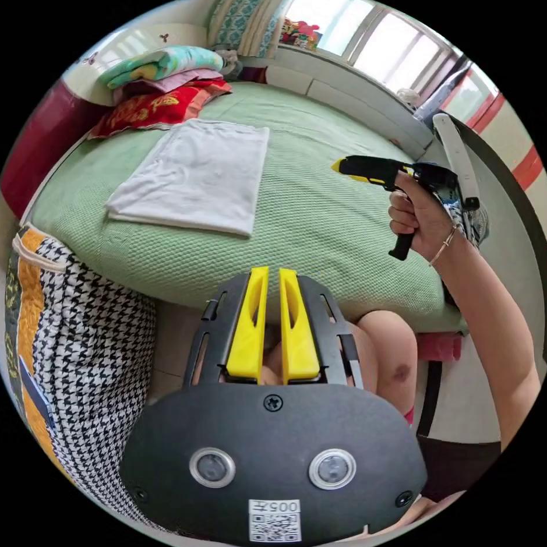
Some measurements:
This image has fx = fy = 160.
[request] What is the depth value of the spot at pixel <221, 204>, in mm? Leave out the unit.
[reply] 251
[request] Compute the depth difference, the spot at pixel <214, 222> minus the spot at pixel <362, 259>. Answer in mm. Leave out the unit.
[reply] -48
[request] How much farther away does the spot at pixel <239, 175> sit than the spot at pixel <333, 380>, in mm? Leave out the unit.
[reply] 219
